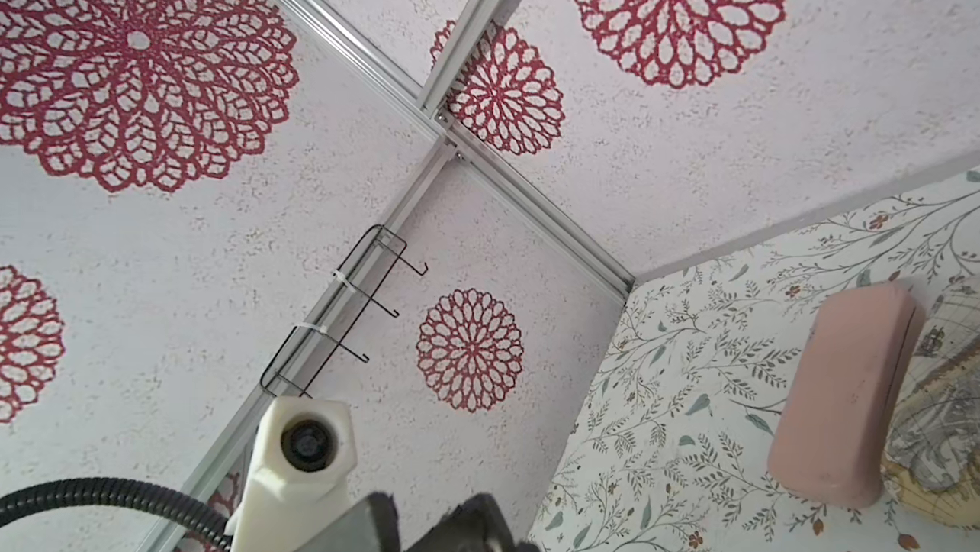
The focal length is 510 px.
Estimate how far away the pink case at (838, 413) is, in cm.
37.6
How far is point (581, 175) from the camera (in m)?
0.756
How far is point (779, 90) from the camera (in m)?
0.520
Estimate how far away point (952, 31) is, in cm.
41.4
